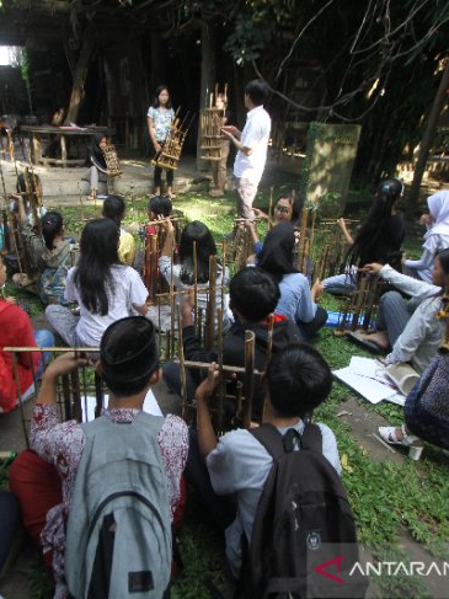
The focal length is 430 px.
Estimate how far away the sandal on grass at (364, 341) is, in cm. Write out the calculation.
Edges: (347, 332), (387, 352)
True size ≈ 38.0 cm
Apparent size = √((387 − 347)² + (352 − 332)²) = 45 px
Distance = focal length × true size / apparent size = 430 × 38.0 / 45 = 363.1 cm
